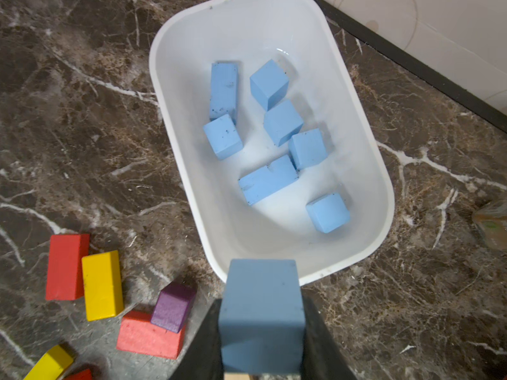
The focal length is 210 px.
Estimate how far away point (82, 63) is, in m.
0.254
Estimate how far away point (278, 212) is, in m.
0.239
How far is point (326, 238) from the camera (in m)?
0.222
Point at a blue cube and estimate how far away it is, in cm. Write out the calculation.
Pixel: (261, 318)
Edge pixels: (219, 316), (304, 317)
Apparent span = sqrt((304 - 219)**2 + (317 - 316)**2) = 85 px
Physical span ~ 3.0 cm
Depth = focal length * physical span / apparent span = 210 * 3.0 / 85 = 7.4 cm
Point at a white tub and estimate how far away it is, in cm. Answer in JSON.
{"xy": [249, 31], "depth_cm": 22.5}
